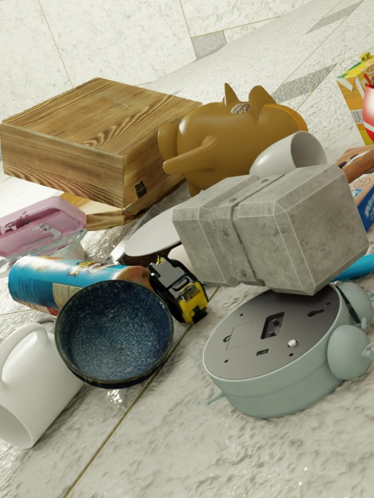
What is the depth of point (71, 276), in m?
0.733
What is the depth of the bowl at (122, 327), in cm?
63.4
